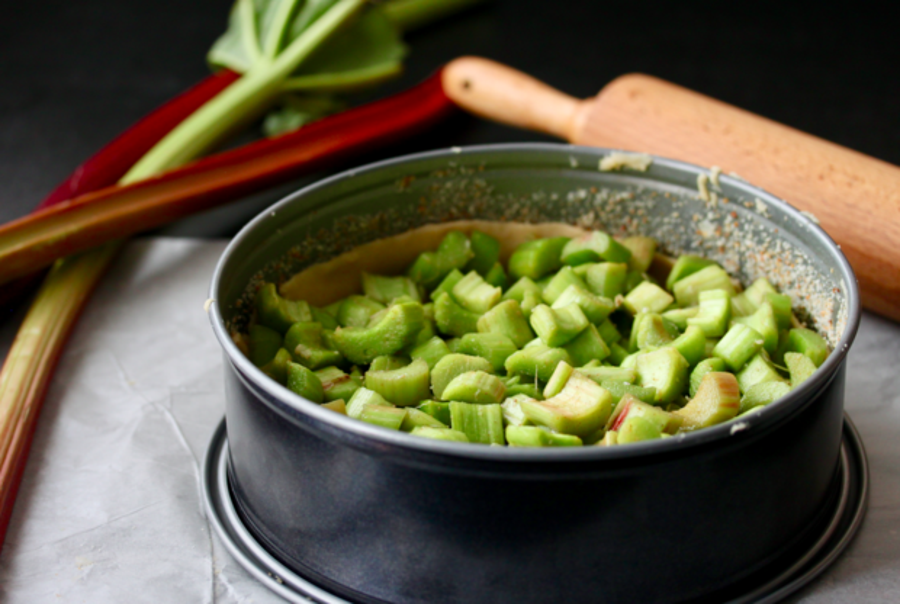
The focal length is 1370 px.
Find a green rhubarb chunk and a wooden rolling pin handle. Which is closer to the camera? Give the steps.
Green rhubarb chunk: at (572, 407), depth ~ 45.9 cm
Wooden rolling pin handle: at (510, 96), depth ~ 68.8 cm
Compare the depths: 45.9 < 68.8
Closer: green rhubarb chunk
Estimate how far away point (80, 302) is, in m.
0.611
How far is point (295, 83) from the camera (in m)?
0.734
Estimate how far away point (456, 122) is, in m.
0.765
